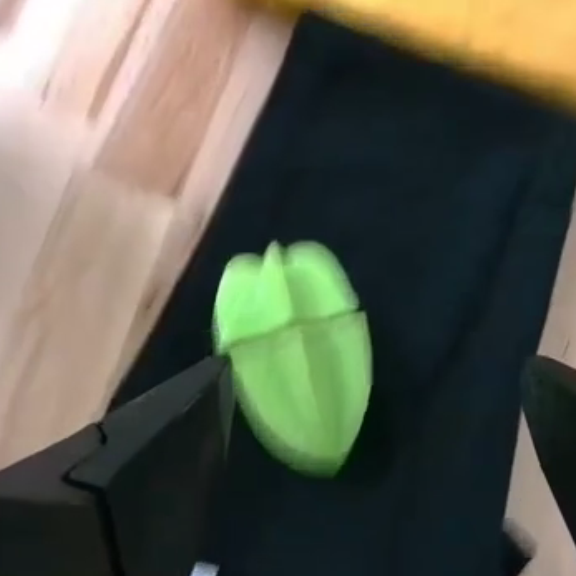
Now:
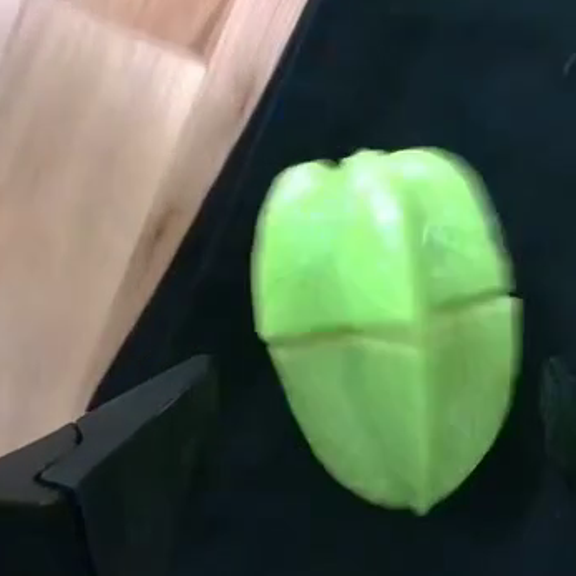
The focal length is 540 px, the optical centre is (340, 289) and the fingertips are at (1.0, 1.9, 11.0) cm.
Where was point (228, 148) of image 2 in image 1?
[192, 247]
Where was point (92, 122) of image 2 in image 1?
[109, 240]
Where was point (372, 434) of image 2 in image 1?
[292, 398]
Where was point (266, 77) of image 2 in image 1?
[211, 207]
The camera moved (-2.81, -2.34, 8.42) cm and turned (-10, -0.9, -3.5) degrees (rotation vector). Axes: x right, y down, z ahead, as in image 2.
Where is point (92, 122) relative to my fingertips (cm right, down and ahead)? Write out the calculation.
Match in image 1: (109, 240)
Lens distortion: small
Without the rotation = (109, 240) rotated by (10, 0.9, 3.5) degrees = (118, 129)
Disparity in x = 118 - 92 = 26 px
Pixels from centre = 118 - 340 = -222 px
Depth = (focal length · move right - pixels from centre · move ahead) / disparity = (540 · (-2.81) - (-222) · 8.42) / 26 = (-1517.4 - (-1869.24)) / 26 = 351.84 / 26 = 13.5 cm
Right of the camera = (x - centre x) · depth / focal length = (92 - 340) · 13.5 / 540 = -6.2 cm
Down from the camera = (y - centre y) · depth / focal length = (122 - 289) · 13.5 / 540 = -4.2 cm
Offset = (right, down, depth) - fingertips = (-6.2, -4.2, 13.5) - (1.0, 1.9, 11.0) = (-7.2, -6.1, 2.5) cm
Would closing now pinch that exact spot? no
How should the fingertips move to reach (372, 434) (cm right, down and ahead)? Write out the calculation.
Match in image 1: (292, 398)
Lens distortion: small
Without the rotation = (292, 398) rotated by (10, 0.9, 3.5) degrees = (298, 299)
Disparity in y = 299 - 434 = -135 px
Pixels from centre = 299 - 289 = 10 px
Depth = (focal length · move down - pixels from centre · move ahead) / disparity = (540 · (-2.34) - 10 · 8.42) / (-135) = (-1263.6 - 84.2) / (-135) = -1347.8 / (-135) = 10.0 cm
Right of the camera = (x - centre x) · depth / focal length = (372 - 340) · 10.0 / 540 = 0.6 cm
Down from the camera = (y - centre y) · depth / focal length = (434 - 289) · 10.0 / 540 = 2.7 cm
Offset = (right, down, depth) - fingertips = (0.6, 2.7, 10.0) - (1.0, 1.9, 11.0) = (-0.4, 0.8, -1.0) cm
Would closing now pinch that exact spot? yes
